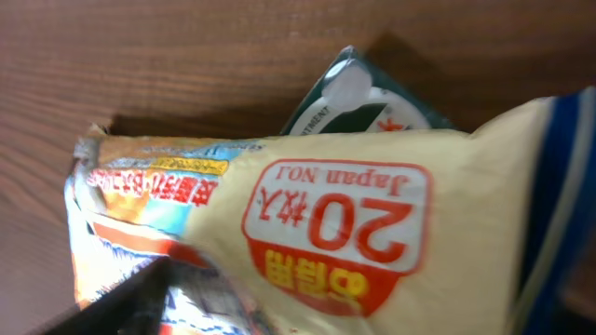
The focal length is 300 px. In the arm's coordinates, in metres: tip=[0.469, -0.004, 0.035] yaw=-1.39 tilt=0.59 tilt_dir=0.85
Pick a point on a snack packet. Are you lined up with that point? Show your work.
Snack packet: pixel (357, 227)
Where the gripper would land: (294, 277)
Offset right in the picture ~ 0.026 m
Offset up in the picture ~ 0.023 m
Picture right, in the arm's axes = (cos(yaw), sin(yaw)) = (cos(-1.39), sin(-1.39)) = (0.180, -0.984)
Picture up, in the arm's axes = (-sin(yaw), cos(yaw)) = (0.984, 0.180)
Move = offset right * picture right + offset up * picture up = 0.026 * (0.180, -0.984) + 0.023 * (0.984, 0.180) = (0.027, -0.021) m
Target = tip + move = (0.469, -0.004) + (0.027, -0.021) = (0.496, -0.025) m
Length of the move = sqrt(0.027**2 + (-0.021)**2) = 0.034 m
Lined up (within 0.02 m)? 0.034 >= 0.02, so no
